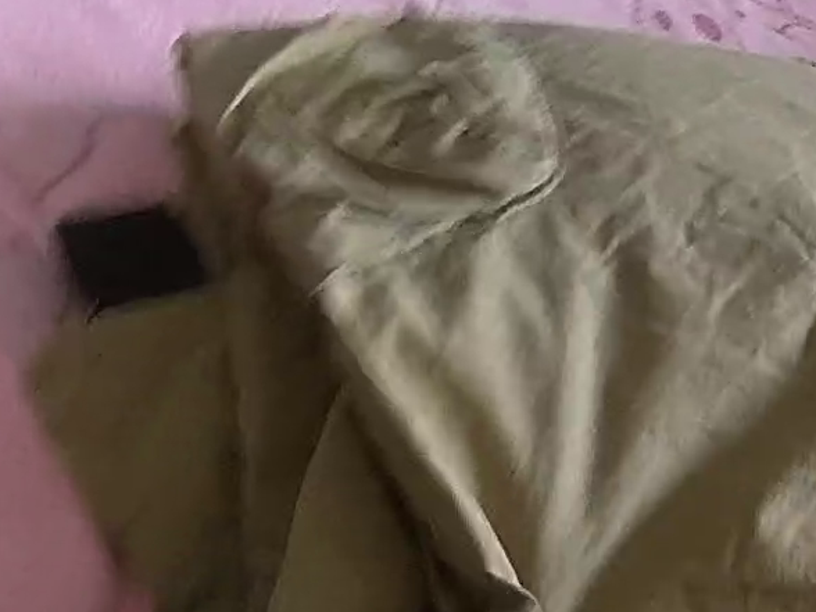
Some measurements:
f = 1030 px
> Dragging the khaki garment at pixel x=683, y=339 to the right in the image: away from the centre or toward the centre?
away from the centre
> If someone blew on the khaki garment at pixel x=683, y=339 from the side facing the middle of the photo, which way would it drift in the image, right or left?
right
